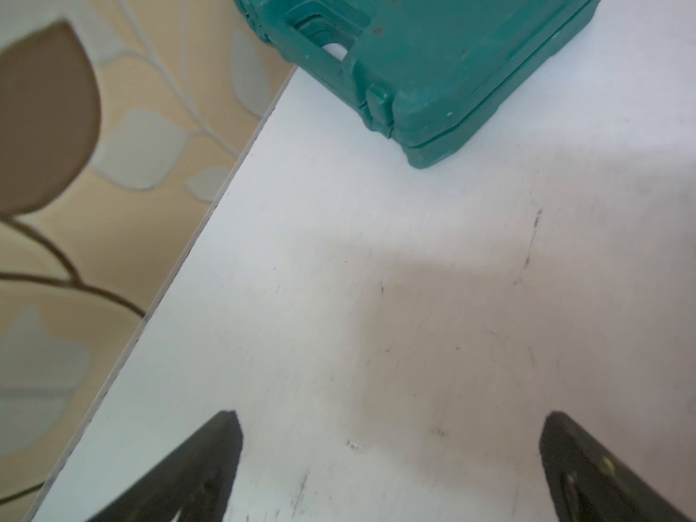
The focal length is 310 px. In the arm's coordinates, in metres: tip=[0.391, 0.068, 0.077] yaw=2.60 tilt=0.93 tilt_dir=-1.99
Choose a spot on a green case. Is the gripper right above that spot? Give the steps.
Green case: pixel (429, 49)
Going straight down, the gripper lands at: (415, 421)
Error right in the image ≈ 0.022 m
Error up in the image ≈ 0.172 m
Image right, in the arm's axes = (cos(yaw), sin(yaw)) = (cos(2.60), sin(2.60)) = (-0.857, 0.516)
Image up, in the arm's axes = (-sin(yaw), cos(yaw)) = (-0.516, -0.857)
Move = error right × image right + error up × image up = 0.022 × (-0.857, 0.516) + 0.172 × (-0.516, -0.857) = (-0.108, -0.136) m
Target = tip + move = (0.391, 0.068) + (-0.108, -0.136) = (0.283, -0.068) m
Length of the move = √((-0.108)² + (-0.136)²) = 0.174 m
Lined up (within 0.02 m)? 0.174 ≥ 0.02, so no
